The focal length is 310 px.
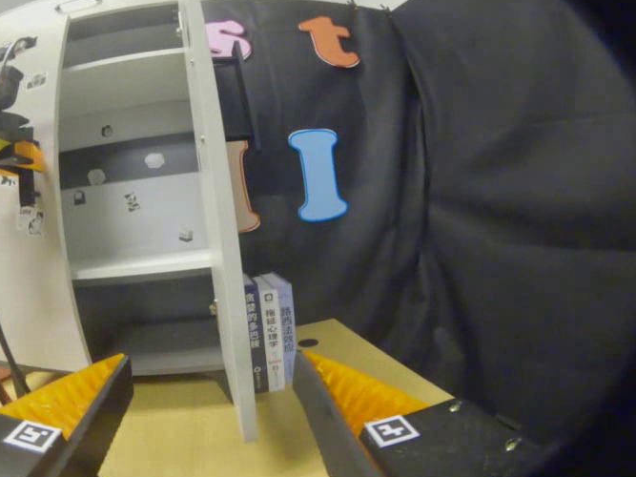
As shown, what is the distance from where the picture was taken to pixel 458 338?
2.794 ft

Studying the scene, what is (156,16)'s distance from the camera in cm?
41.2

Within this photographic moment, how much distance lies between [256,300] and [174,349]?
7.95 inches

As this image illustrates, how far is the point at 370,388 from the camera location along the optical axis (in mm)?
117

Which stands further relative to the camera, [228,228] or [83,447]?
[228,228]

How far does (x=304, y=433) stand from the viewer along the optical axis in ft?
1.221

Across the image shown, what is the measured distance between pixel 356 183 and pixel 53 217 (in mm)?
720

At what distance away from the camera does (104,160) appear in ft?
1.786

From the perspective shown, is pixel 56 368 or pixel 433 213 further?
pixel 433 213

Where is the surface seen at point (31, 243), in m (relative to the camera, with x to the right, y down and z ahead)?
(-0.392, 0.012, 0.289)

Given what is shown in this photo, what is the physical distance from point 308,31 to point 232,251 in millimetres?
941

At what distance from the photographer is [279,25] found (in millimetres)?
751

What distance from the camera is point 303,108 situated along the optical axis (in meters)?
0.779

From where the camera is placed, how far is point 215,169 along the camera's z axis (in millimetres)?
206

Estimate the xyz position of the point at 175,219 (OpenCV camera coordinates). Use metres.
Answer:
(-0.308, -0.047, 0.615)

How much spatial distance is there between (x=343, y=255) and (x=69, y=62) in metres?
0.925

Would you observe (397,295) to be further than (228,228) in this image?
Yes
